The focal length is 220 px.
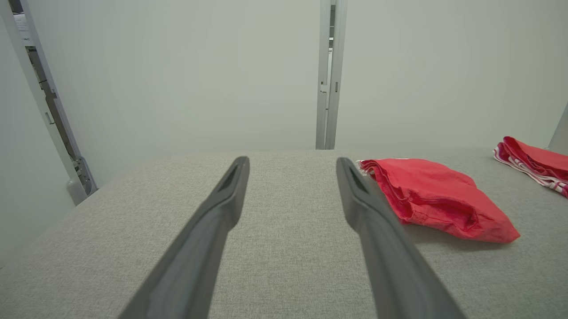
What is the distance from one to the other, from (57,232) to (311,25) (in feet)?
2.62

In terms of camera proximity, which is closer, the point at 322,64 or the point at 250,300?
the point at 250,300

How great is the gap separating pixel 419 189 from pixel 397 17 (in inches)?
26.41

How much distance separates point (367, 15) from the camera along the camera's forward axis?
686mm

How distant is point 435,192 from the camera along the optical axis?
0.27 m

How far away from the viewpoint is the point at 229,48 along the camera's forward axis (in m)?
0.73

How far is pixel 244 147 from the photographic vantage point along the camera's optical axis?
881mm

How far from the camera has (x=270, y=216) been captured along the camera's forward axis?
0.32 m

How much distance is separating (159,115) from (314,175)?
70.0cm

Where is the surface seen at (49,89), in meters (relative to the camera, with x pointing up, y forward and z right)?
(0.239, 0.774, -0.892)

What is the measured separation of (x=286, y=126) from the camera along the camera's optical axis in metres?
0.84

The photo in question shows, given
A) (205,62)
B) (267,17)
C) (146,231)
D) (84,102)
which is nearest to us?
(146,231)

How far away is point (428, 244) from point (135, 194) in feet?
1.57

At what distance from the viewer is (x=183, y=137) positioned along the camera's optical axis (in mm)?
862

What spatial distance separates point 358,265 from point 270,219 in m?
0.13

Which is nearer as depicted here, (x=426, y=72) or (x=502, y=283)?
(x=502, y=283)

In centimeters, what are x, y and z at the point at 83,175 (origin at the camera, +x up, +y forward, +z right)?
(-10.3, 92.6, -88.8)

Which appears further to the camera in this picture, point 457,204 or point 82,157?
point 82,157

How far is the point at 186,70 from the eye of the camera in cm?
75.7

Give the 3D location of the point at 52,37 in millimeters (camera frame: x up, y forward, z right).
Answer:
(401, 703, -809)

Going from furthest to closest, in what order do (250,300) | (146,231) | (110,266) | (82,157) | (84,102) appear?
1. (82,157)
2. (84,102)
3. (146,231)
4. (110,266)
5. (250,300)

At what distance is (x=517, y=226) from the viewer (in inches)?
11.37

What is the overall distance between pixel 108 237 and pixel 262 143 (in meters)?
0.62
